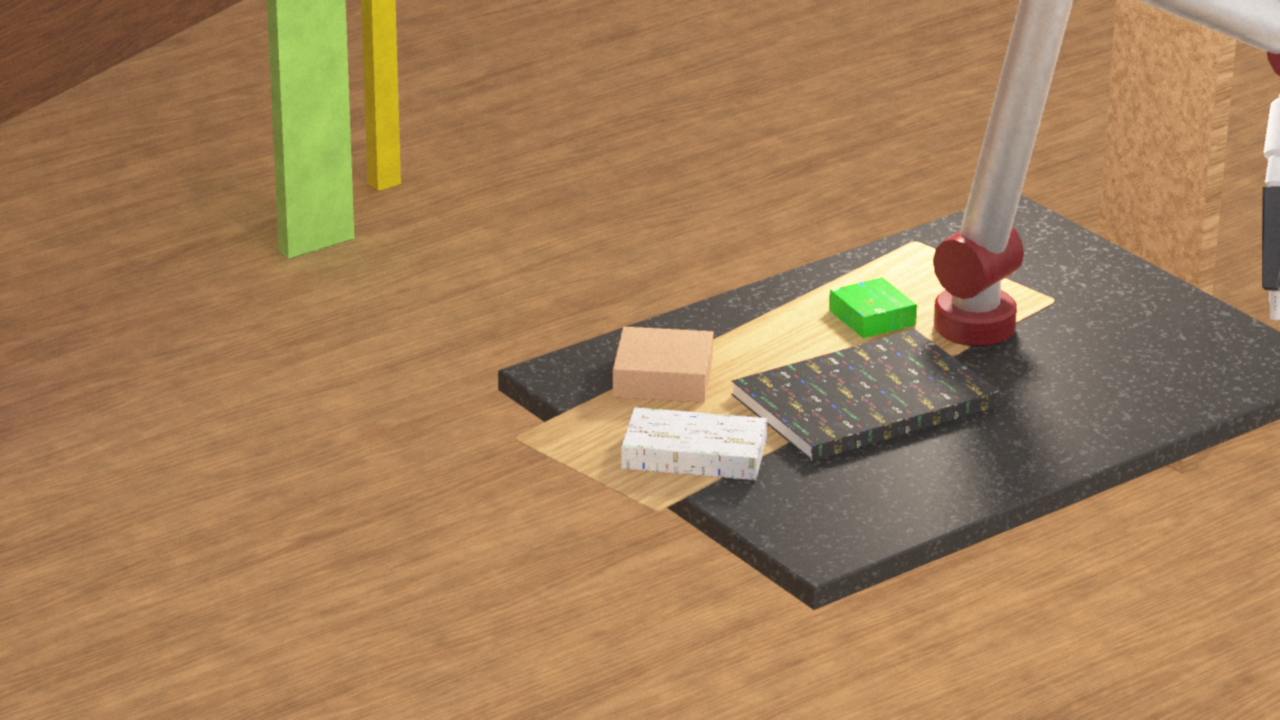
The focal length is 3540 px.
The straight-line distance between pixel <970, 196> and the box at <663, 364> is 0.4 meters.
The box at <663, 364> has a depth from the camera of 3.8 meters.
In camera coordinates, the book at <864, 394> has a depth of 3.8 meters.
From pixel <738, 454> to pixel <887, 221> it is 2.3 meters.
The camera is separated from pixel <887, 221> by 6.0 meters.
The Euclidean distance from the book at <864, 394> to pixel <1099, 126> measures 2.6 meters.
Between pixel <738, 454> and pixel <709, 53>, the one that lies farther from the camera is pixel <709, 53>.
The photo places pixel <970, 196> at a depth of 3.9 meters.
